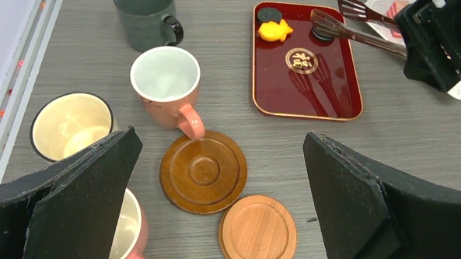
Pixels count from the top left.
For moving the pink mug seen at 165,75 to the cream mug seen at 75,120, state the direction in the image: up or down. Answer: Down.
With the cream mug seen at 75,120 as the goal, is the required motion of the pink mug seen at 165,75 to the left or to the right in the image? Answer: Left.
